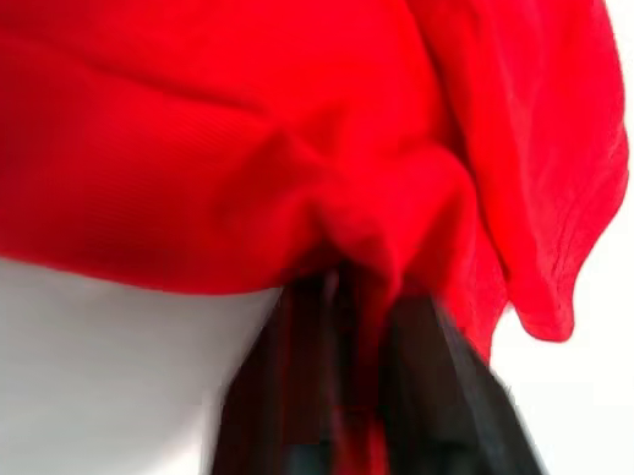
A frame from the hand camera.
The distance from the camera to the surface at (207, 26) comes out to 7 centimeters.
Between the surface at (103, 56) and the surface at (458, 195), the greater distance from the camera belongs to the surface at (458, 195).
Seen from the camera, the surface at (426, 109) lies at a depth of 9 centimeters.
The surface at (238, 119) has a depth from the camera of 7 centimeters.
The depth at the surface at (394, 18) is 8 centimeters.
